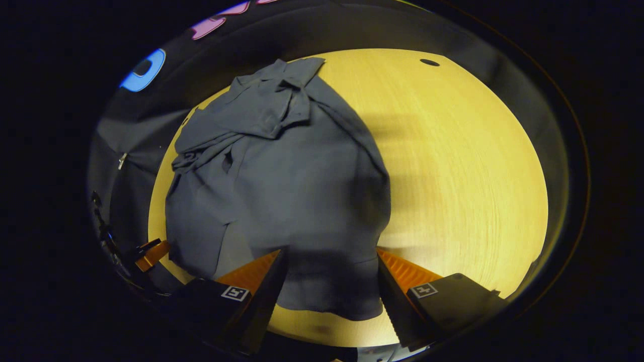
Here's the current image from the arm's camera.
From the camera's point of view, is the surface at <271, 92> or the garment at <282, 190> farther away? surface at <271, 92>
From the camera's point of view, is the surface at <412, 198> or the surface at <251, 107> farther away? surface at <251, 107>
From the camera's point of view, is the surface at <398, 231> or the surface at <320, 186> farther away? surface at <320, 186>
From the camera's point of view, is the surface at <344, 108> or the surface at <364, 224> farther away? surface at <344, 108>
